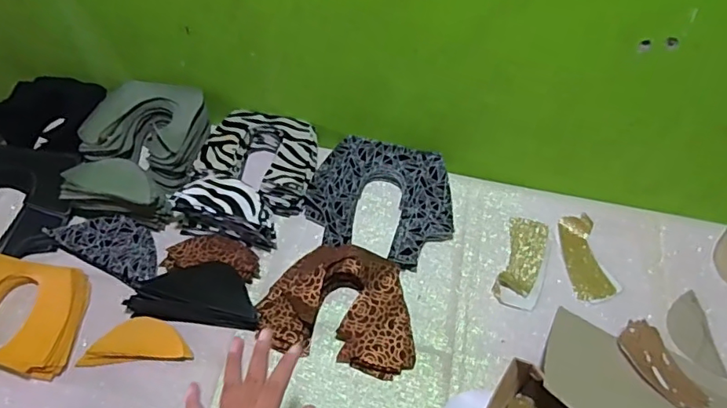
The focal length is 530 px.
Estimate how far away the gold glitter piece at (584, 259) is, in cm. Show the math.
Opposite edges: (568, 216), (599, 300)
Real span ~ 11.9 cm
Span in the image = sqrt((599 - 568)**2 + (300 - 216)**2) = 90 px
Depth = focal length * real span / span in the image = 530 * 11.9 / 90 = 70.1 cm
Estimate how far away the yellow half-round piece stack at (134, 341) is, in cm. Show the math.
Opposite edges: (75, 364), (193, 357)
Real span ~ 13.6 cm
Span in the image = sqrt((193 - 75)**2 + (364 - 357)**2) = 118 px
Depth = focal length * real span / span in the image = 530 * 13.6 / 118 = 61.1 cm
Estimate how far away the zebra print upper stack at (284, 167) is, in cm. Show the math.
Opposite edges: (209, 132), (313, 177)
Real span ~ 15.9 cm
Span in the image = sqrt((313 - 209)**2 + (177 - 132)**2) = 113 px
Depth = focal length * real span / span in the image = 530 * 15.9 / 113 = 74.6 cm
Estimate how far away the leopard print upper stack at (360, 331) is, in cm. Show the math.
Opposite edges: (256, 310), (408, 311)
Real span ~ 18.3 cm
Span in the image = sqrt((408 - 256)**2 + (311 - 310)**2) = 152 px
Depth = focal length * real span / span in the image = 530 * 18.3 / 152 = 63.8 cm
